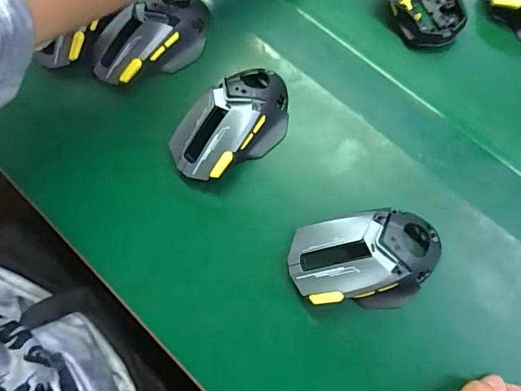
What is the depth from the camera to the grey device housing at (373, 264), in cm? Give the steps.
Edge pixels: (287, 257), (440, 256)
Physical span parallel to the image plane ~ 12.0 cm
Apparent span = sqrt((440 - 287)**2 + (257 - 256)**2) = 153 px
Focal length ~ 420 px
Depth = focal length * physical span / apparent span = 420 * 12.0 / 153 = 32.9 cm
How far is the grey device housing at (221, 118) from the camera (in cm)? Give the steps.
Edge pixels: (170, 153), (288, 94)
Physical span parallel to the image plane ~ 11.6 cm
Apparent span = sqrt((288 - 170)**2 + (153 - 94)**2) = 132 px
Depth = focal length * physical span / apparent span = 420 * 11.6 / 132 = 36.9 cm
